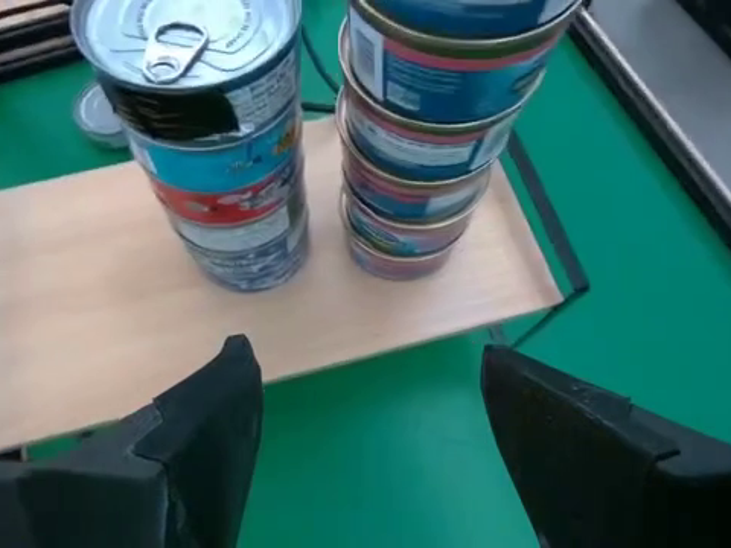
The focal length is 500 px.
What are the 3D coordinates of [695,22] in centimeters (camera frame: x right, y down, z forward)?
(126.4, -97.0, 197.2)

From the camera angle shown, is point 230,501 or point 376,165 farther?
point 376,165

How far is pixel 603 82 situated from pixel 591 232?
0.215 metres

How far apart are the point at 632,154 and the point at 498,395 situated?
1.902 ft

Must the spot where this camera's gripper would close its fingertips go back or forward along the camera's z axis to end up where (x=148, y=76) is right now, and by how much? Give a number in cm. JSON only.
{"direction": "forward", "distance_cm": 5.9}

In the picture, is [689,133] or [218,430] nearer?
[218,430]

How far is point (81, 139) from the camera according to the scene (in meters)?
0.554

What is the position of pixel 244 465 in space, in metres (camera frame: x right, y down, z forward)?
(-0.022, 0.034, 0.086)

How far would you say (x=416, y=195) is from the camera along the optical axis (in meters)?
0.244

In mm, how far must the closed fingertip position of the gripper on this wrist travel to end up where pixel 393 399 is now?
368

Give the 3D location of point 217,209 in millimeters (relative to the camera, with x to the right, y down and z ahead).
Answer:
(-72, -31, 235)

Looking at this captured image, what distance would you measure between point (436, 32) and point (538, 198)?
20.9 cm

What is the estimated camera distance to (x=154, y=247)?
1.144 ft

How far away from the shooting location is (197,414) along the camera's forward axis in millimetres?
69

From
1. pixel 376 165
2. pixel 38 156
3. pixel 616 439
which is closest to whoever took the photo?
pixel 616 439

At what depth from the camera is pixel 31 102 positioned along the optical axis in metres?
0.576

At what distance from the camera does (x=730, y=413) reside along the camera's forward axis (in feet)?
1.524

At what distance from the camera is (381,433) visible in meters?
0.451

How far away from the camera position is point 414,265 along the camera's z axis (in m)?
0.321

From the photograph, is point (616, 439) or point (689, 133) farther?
point (689, 133)

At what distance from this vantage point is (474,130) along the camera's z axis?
0.655 ft

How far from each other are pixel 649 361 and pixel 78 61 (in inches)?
28.87

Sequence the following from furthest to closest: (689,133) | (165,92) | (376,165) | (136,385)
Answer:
1. (689,133)
2. (136,385)
3. (376,165)
4. (165,92)

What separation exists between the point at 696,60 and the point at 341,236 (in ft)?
6.925

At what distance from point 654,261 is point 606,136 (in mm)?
161

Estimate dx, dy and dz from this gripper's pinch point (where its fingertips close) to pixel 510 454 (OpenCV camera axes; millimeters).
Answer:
(24, 15, -14)

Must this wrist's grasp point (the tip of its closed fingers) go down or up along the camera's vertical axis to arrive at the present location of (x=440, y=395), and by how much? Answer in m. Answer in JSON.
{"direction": "down", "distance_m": 0.094}
